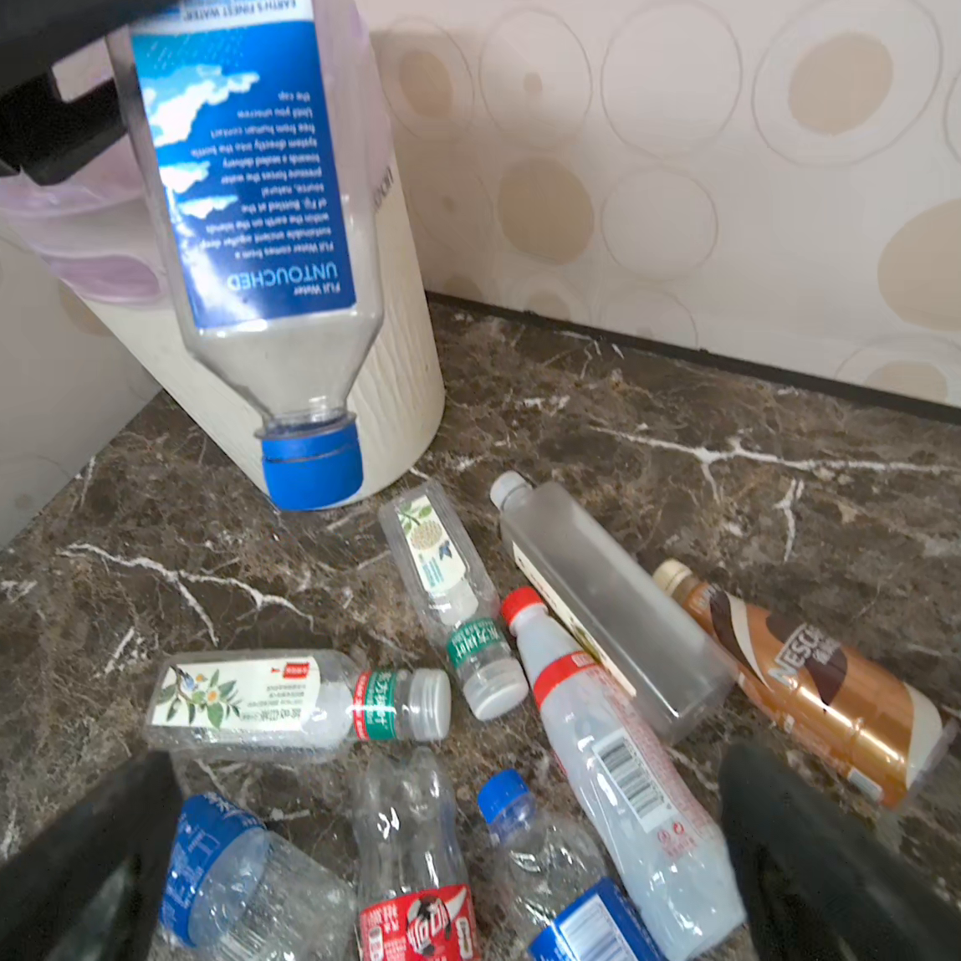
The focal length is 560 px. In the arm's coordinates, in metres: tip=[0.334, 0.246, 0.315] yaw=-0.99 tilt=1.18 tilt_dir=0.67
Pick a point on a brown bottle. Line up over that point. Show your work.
Brown bottle: pixel (859, 718)
Spot straight below the gripper: (555, 899)
Offset right in the image ≈ 0.166 m
Offset up in the image ≈ 0.065 m
Image right, in the arm's axes = (cos(yaw), sin(yaw)) = (cos(-0.99), sin(-0.99)) = (0.549, -0.836)
Image up, in the arm's axes = (-sin(yaw), cos(yaw)) = (0.836, 0.549)
Move = offset right * image right + offset up * image up = 0.166 * (0.549, -0.836) + 0.065 * (0.836, 0.549) = (0.145, -0.103) m
New position = tip + move = (0.334, 0.246) + (0.145, -0.103) = (0.479, 0.143) m
Length of the move = sqrt(0.145^2 + (-0.103)^2) = 0.178 m
Already lined up (within 0.02 m)? 0.178 >= 0.02, so no
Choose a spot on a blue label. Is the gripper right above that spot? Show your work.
Blue label: pixel (212, 820)
Spot straight below the gripper: (555, 899)
Offset right in the image ≈ -0.199 m
Offset up in the image ≈ 0.042 m
Image right, in the arm's axes = (cos(yaw), sin(yaw)) = (cos(-0.99), sin(-0.99)) = (0.549, -0.836)
Image up, in the arm's axes = (-sin(yaw), cos(yaw)) = (0.836, 0.549)
Move = offset right * image right + offset up * image up = -0.199 * (0.549, -0.836) + 0.042 * (0.836, 0.549) = (-0.074, 0.189) m
New position = tip + move = (0.334, 0.246) + (-0.074, 0.189) = (0.260, 0.435) m
Length of the move = sqrt((-0.074)^2 + 0.189^2) = 0.203 m
Lined up (within 0.02 m)? 0.203 >= 0.02, so no
